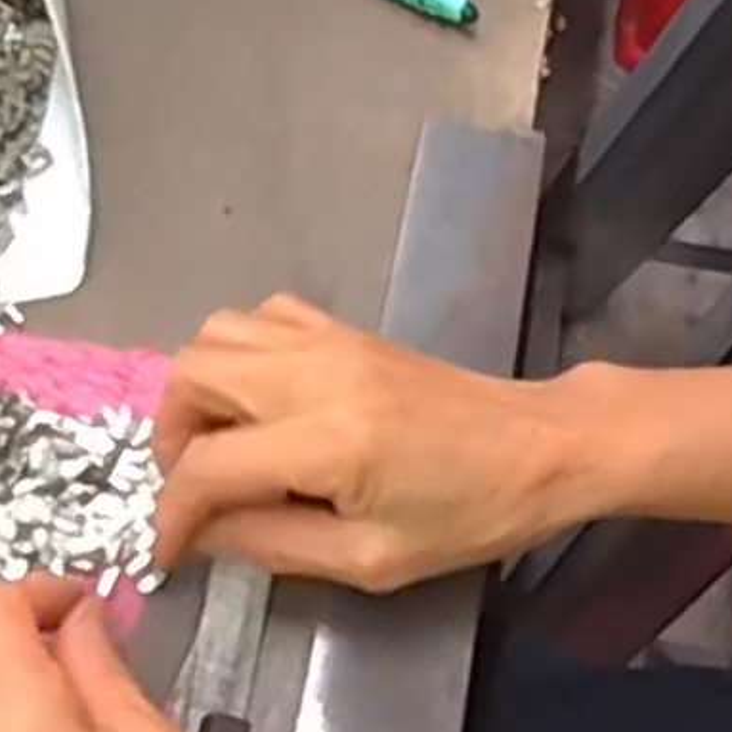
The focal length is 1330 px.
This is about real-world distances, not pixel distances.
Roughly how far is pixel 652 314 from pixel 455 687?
3.137ft

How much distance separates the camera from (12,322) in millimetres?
482

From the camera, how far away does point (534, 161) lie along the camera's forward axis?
0.510 meters

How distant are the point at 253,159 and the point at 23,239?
90mm

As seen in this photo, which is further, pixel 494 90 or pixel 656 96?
pixel 656 96

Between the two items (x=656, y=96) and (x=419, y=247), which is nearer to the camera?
(x=419, y=247)

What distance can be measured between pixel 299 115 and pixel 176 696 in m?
0.230

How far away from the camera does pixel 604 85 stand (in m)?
1.444

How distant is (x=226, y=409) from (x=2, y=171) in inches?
6.49

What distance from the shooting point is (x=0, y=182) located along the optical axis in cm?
49.9

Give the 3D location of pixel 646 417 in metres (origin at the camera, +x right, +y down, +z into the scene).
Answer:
(0.085, 0.016, 0.401)

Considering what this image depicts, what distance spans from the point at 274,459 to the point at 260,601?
2.62 inches

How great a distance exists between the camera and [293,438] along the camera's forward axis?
0.374 meters

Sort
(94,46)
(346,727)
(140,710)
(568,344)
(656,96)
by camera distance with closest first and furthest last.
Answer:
(140,710) → (346,727) → (94,46) → (656,96) → (568,344)

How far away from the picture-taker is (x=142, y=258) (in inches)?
19.58

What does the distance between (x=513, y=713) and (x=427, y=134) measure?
246 mm

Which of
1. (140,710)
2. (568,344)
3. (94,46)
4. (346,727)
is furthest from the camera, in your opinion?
(568,344)

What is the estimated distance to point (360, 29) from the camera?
0.546 meters

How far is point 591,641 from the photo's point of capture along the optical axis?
3.144 feet

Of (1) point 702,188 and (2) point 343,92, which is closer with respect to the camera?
(2) point 343,92

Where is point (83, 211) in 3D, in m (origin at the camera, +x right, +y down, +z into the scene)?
(-0.104, -0.058, 0.499)

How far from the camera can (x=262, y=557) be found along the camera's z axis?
40.5 cm

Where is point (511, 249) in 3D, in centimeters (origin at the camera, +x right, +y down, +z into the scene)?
(5.3, -4.3, 48.5)
